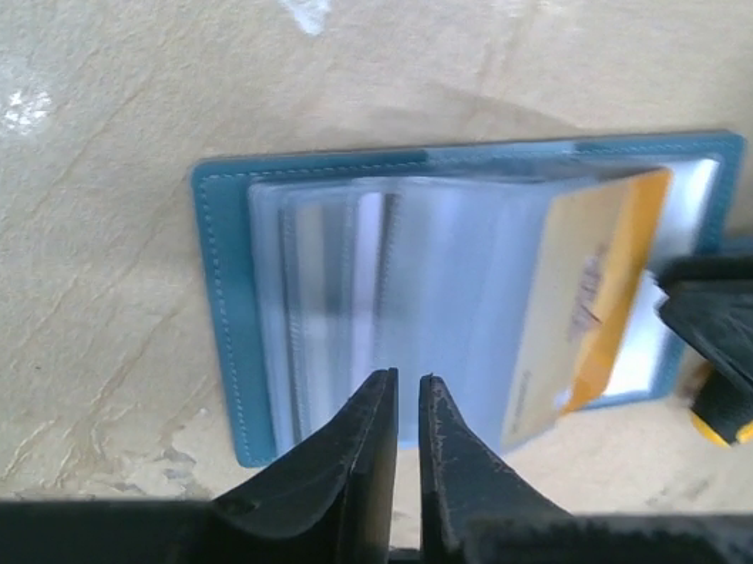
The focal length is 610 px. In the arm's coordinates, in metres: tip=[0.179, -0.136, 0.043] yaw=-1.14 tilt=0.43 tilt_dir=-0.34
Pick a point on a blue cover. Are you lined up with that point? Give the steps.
Blue cover: at (224, 175)
Spot straight below the gripper: (375, 309)
Gap right in the image ≈ -0.035 m
Gap up in the image ≈ 0.044 m
Image right, in the arm's axes = (cos(yaw), sin(yaw)) = (cos(-1.14), sin(-1.14)) = (0.418, -0.909)
Image up, in the arm's axes = (-sin(yaw), cos(yaw)) = (0.909, 0.418)
Move = gap right · image right + gap up · image up = -0.035 · (0.418, -0.909) + 0.044 · (0.909, 0.418) = (0.025, 0.050) m
New position = tip + move = (0.179, -0.136) + (0.025, 0.050) = (0.204, -0.086) m
Distance to move = √(0.025² + 0.050²) = 0.056 m
Lined up (within 0.02 m)? 0.056 ≥ 0.02, so no
